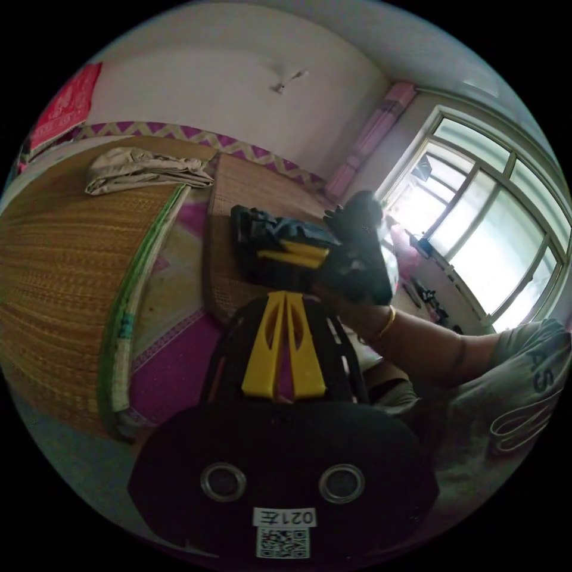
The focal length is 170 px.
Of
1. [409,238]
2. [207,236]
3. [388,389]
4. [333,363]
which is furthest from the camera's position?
[409,238]

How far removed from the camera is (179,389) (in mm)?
147

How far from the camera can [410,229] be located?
1.534 metres

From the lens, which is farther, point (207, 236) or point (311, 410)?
point (207, 236)

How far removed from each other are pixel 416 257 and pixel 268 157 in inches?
76.82

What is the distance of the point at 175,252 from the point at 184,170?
1.268 feet

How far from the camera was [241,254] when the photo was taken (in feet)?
1.084

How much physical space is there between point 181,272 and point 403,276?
1.410m

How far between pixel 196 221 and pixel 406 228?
204.1 centimetres

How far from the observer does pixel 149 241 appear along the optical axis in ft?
0.750

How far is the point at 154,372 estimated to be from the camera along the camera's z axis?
0.465 feet

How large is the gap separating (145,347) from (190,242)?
23.5 cm

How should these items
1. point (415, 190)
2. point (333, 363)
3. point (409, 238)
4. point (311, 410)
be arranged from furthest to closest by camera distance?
point (415, 190)
point (409, 238)
point (333, 363)
point (311, 410)

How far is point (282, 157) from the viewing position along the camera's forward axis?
67.23 inches

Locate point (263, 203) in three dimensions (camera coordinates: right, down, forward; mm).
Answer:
(-108, -371, 648)

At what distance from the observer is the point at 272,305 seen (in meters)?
0.107

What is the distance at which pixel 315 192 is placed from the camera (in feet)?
6.271

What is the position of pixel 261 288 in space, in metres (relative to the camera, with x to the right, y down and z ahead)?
(-0.053, -0.007, 0.314)

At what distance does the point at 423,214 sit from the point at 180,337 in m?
2.246

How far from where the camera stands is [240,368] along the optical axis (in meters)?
0.069

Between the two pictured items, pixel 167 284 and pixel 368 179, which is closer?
pixel 167 284

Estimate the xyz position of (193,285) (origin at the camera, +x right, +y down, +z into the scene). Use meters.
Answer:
(-0.157, -0.011, 0.250)

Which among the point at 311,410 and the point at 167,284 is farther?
the point at 167,284
